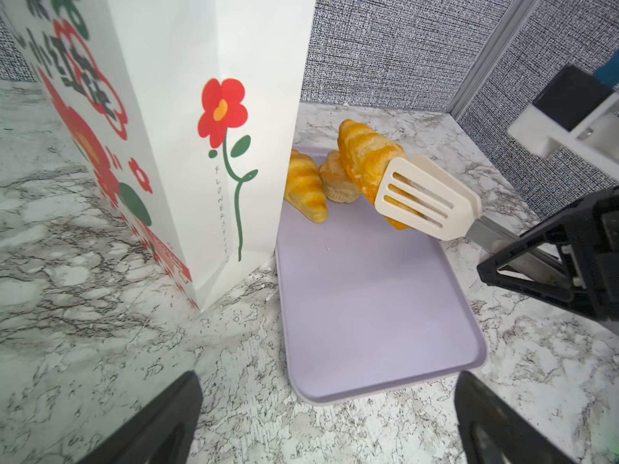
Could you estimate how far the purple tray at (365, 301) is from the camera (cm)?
33.8 centimeters
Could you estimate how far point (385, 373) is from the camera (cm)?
29.2 centimeters
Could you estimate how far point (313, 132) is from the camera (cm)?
52.8 centimeters
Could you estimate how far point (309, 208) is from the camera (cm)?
37.9 centimeters
